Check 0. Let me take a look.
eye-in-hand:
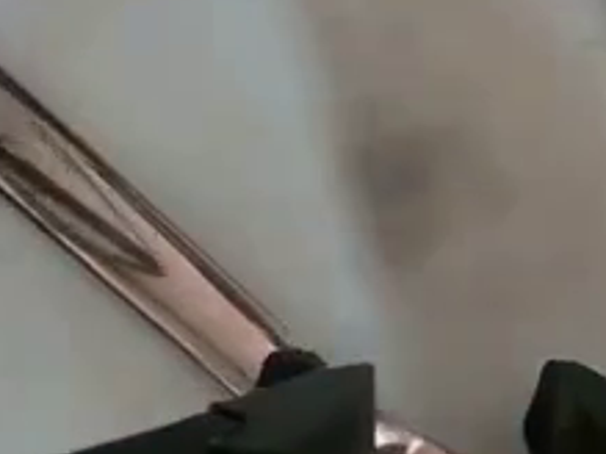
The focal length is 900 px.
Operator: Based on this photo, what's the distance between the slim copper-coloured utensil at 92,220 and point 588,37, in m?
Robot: 0.072 metres
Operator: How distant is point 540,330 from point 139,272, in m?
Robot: 0.053 metres
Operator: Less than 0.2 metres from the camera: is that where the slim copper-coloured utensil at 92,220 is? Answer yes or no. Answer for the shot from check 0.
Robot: Yes
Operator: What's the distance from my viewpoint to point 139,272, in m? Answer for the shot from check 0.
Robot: 0.122 metres
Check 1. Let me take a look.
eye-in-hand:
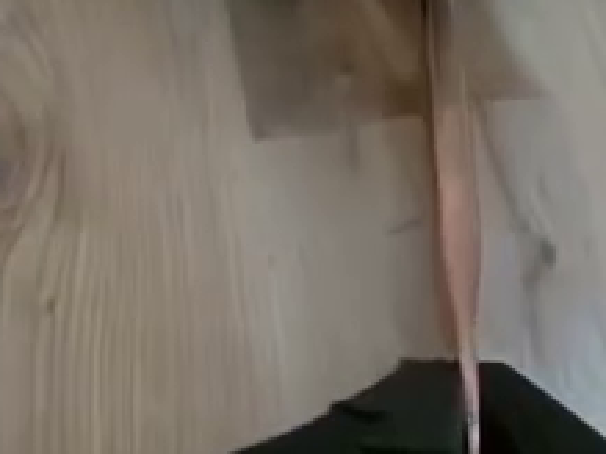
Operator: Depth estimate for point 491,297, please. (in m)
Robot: 0.089 metres
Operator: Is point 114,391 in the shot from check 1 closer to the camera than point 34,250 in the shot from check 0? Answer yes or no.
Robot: Yes
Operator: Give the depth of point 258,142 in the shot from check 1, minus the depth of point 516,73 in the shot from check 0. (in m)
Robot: -0.024 metres
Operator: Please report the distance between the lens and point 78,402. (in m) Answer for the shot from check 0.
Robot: 0.120 metres
